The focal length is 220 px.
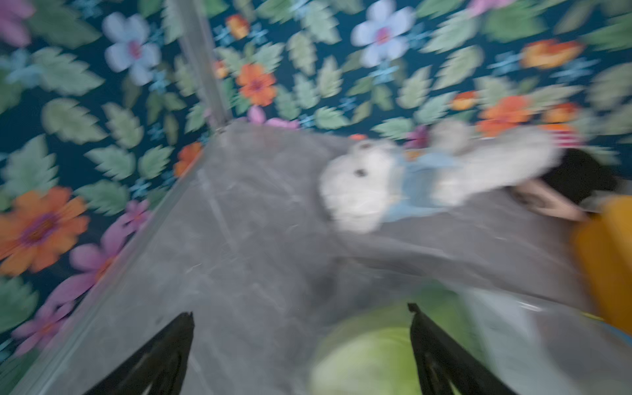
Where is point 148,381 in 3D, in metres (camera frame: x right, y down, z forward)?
(-0.048, 0.053, 0.068)

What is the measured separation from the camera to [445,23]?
35.2cm

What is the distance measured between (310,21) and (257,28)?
0.10m

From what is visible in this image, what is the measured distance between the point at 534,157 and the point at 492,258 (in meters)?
0.14

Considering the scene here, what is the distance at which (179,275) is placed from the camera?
32.1 cm

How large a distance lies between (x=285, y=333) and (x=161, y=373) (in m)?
0.23

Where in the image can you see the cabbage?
(369,355)

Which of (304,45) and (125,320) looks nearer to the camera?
(125,320)

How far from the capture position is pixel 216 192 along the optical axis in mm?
412

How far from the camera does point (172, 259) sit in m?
0.34

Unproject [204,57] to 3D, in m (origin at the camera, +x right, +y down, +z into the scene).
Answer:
(-0.212, -0.278, 0.462)

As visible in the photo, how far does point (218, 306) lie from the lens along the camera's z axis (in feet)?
0.97

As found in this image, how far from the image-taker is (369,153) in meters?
0.31

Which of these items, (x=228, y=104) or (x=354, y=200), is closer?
(x=354, y=200)

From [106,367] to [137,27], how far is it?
1.566ft

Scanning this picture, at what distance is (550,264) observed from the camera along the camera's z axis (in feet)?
1.08

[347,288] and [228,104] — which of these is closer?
[347,288]

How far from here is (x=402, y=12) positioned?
1.156 ft
